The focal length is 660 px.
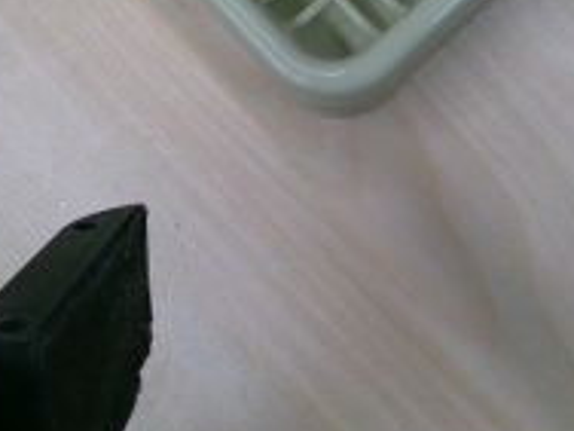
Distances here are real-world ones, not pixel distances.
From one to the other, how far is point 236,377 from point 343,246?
0.159 feet

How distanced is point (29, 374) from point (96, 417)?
0.051ft

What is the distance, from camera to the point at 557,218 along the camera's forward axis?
0.177 m

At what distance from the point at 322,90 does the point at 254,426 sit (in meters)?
0.099

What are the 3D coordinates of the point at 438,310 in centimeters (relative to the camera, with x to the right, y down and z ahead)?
(4.2, 2.6, 18.2)

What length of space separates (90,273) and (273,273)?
109 millimetres

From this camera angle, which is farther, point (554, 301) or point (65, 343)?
point (554, 301)

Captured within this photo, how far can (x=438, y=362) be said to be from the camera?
0.183 metres

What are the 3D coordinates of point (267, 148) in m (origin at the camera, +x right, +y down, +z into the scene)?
(-0.005, -0.019, 0.185)

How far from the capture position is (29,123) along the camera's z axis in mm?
192

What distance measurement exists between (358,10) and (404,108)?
0.030m

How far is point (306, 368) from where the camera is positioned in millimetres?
187

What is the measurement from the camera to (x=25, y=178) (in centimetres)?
19.4

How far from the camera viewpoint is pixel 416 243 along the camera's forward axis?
0.596 ft

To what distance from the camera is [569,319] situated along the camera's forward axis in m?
0.178

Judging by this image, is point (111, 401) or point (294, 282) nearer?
point (111, 401)

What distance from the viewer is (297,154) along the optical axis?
184 mm

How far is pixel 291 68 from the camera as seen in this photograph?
0.493 feet

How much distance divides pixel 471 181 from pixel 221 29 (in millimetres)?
81

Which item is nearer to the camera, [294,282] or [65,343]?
[65,343]

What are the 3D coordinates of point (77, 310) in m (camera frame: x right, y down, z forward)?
(-0.023, 0.010, 0.074)
